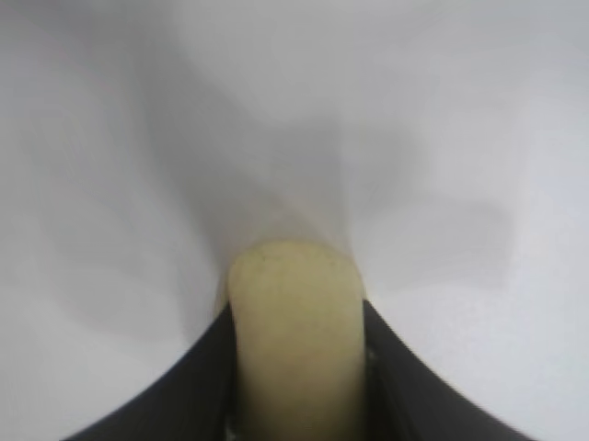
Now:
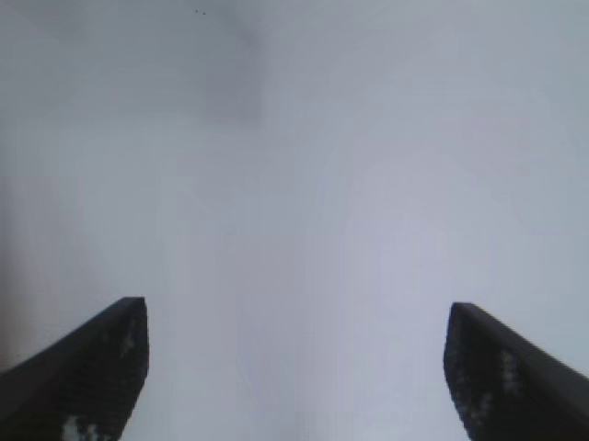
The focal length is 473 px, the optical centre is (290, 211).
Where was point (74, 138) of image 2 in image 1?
out of view
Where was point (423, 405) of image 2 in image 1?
out of view
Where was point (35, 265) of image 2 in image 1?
out of view
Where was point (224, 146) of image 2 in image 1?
out of view
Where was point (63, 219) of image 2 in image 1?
out of view
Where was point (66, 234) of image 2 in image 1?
out of view
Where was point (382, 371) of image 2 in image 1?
out of view
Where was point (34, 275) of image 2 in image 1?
out of view
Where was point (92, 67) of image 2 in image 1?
out of view
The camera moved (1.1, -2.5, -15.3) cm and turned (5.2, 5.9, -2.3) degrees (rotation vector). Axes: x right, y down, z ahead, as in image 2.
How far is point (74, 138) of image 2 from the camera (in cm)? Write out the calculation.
Match in image 1: out of view, so can't triangulate
Depth by eye ≈ 26.5 cm
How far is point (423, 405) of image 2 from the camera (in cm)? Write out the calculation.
Match in image 1: out of view, so can't triangulate
Depth by eye ≈ 31.1 cm
